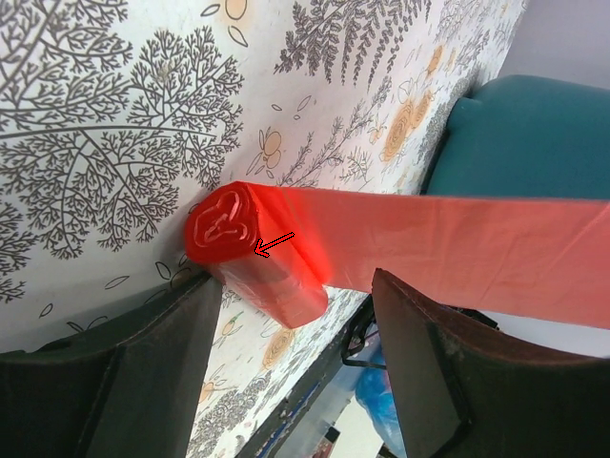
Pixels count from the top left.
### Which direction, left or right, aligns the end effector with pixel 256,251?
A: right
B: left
B

